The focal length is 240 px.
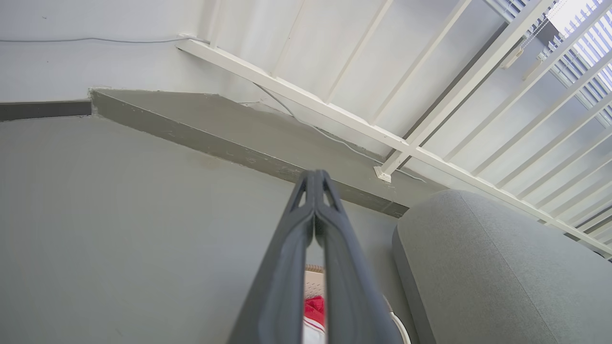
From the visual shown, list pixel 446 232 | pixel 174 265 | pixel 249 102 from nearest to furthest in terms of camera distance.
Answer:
1. pixel 174 265
2. pixel 446 232
3. pixel 249 102

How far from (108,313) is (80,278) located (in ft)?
0.259

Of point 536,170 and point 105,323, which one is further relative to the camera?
point 536,170

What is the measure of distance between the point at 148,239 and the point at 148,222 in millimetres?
41

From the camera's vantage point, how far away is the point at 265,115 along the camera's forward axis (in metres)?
0.906

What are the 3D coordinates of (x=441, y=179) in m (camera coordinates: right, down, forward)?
(0.722, 0.077, 1.227)

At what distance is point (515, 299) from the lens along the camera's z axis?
0.408 m

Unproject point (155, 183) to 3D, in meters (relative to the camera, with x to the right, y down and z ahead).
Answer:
(-0.369, 0.047, 0.568)

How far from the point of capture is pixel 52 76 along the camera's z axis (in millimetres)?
499

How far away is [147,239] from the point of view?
471mm

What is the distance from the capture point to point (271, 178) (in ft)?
2.545

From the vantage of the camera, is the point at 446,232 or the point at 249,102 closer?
the point at 446,232

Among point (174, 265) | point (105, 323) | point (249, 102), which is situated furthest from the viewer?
point (249, 102)

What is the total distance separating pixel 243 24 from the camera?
2.377 feet

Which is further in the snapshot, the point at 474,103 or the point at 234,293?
the point at 474,103

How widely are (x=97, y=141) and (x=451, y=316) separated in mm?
922

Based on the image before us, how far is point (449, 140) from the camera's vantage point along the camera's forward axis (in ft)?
3.512

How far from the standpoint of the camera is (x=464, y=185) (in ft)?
3.872

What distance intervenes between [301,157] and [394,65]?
491 millimetres

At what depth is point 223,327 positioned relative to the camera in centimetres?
42.3

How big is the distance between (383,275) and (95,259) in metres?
0.696

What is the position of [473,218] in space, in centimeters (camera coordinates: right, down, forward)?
(40.3, 12.9, 54.6)

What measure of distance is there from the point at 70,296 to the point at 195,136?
1.465ft
